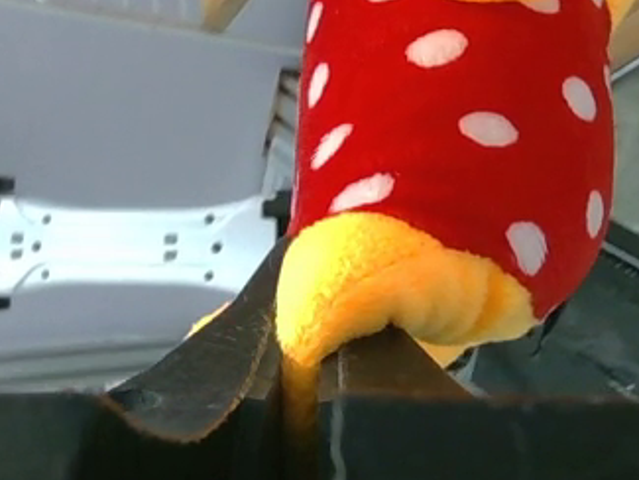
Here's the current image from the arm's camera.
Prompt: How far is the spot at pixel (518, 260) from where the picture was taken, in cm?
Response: 10.7 cm.

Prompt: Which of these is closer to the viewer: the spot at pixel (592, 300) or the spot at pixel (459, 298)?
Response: The spot at pixel (459, 298).

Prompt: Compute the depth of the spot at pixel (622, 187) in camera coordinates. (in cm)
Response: 43.8 cm.

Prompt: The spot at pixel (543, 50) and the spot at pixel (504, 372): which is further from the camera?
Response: The spot at pixel (504, 372).

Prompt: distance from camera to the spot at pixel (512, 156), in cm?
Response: 10.8 cm.

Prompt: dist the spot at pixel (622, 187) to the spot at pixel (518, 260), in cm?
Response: 36.4 cm.

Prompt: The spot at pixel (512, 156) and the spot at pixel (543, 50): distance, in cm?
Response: 2.1 cm.

